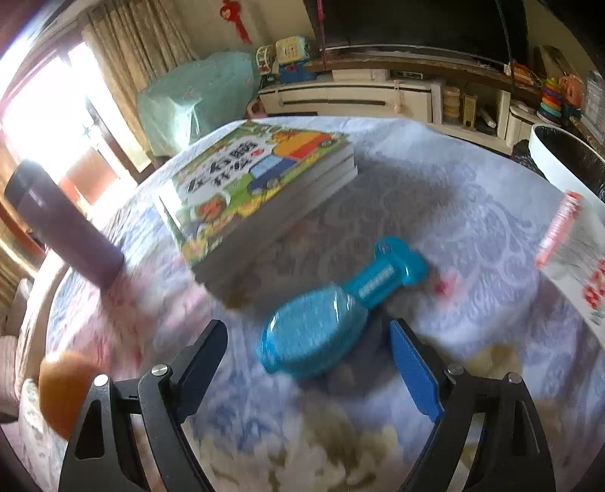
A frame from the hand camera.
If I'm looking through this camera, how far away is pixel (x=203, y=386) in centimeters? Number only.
7.5
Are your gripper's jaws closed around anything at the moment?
No, they're open and empty.
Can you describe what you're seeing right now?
I see my open gripper over a table with a flowered cloth, holding a blue scoop-like item, a stack of children's books and a dark cylinder, with a TV and cabinet in the background.
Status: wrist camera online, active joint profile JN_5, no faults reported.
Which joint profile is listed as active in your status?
The active joint profile is JN_5.
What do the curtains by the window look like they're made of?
Fabric.
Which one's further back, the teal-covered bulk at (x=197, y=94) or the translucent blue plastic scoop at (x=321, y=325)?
teal-covered bulk
